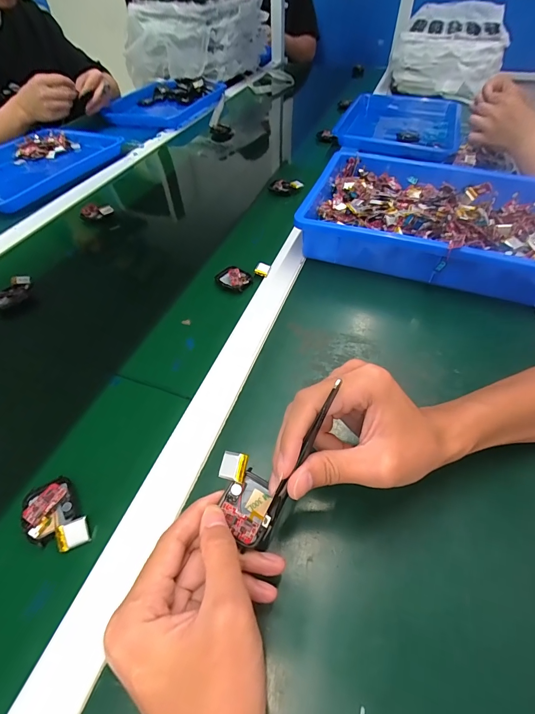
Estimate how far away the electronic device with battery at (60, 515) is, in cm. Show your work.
Edge pixels: (39, 487), (66, 552)
Physical span ≈ 5.6 cm
Span in the image = √((66 − 39)² + (552 − 487)²) = 70 px
Focal length ≈ 340 px
Distance = focal length × physical span / span in the image = 340 × 5.6 / 70 = 27.2 cm
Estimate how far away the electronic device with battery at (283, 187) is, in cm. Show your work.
Edge pixels: (269, 186), (302, 188)
Physical span ≈ 6.2 cm
Span in the image = √((302 − 269)² + (188 − 186)²) = 33 px
Distance = focal length × physical span / span in the image = 340 × 6.2 / 33 = 63.9 cm
